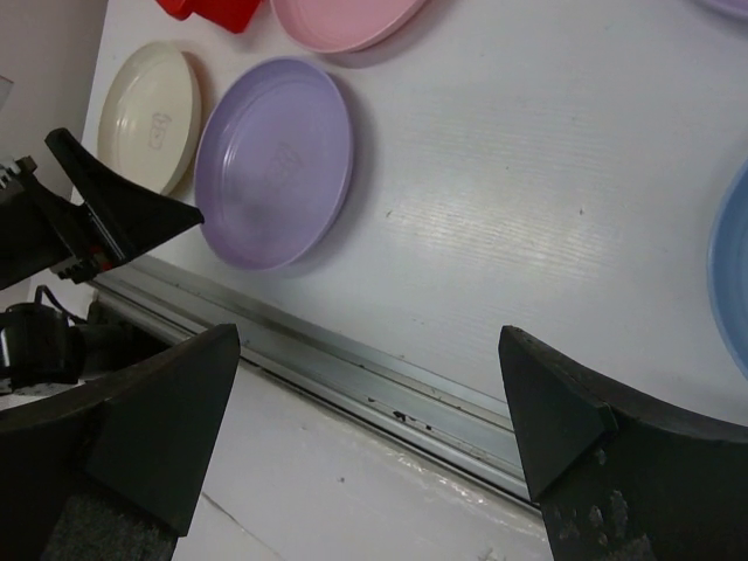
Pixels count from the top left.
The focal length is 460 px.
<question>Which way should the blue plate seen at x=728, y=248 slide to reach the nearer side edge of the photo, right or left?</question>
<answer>Right</answer>
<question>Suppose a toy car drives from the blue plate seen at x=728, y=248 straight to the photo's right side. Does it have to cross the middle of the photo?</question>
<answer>No</answer>
